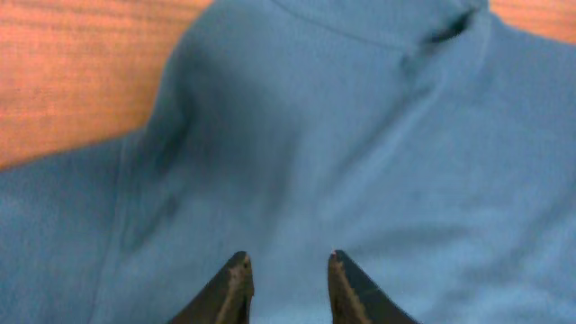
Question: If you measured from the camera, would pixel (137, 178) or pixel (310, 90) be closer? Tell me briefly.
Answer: pixel (137, 178)

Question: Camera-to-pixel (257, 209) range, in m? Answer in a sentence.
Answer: It's about 0.208 m away.

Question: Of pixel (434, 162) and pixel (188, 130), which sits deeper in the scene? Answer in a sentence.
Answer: Pixel (434, 162) is the more distant one.

